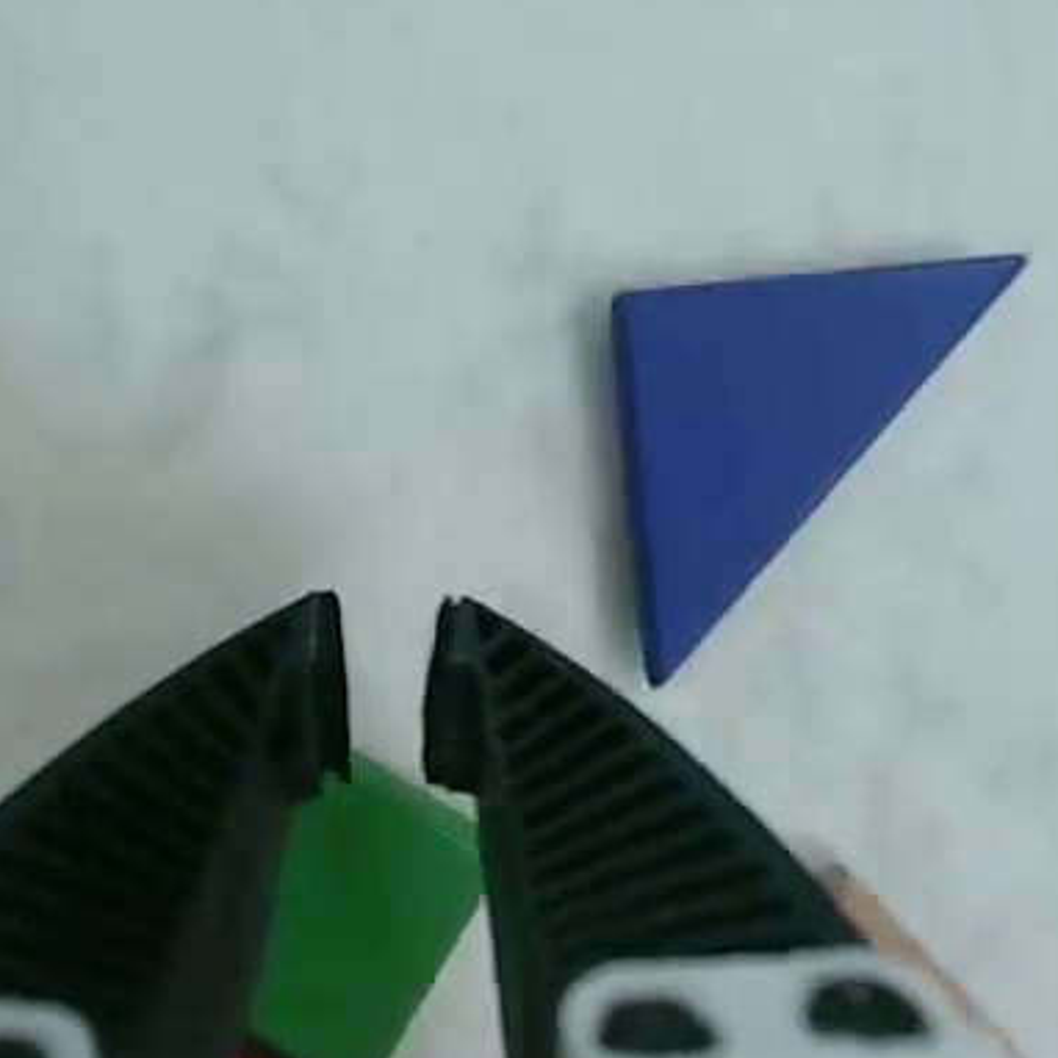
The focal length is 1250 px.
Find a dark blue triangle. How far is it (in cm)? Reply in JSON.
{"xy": [779, 425], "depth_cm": 14.8}
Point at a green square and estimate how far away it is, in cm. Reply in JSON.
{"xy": [378, 923], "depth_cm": 14.9}
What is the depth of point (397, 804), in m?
0.15
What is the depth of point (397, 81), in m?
0.16
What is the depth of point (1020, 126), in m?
0.15
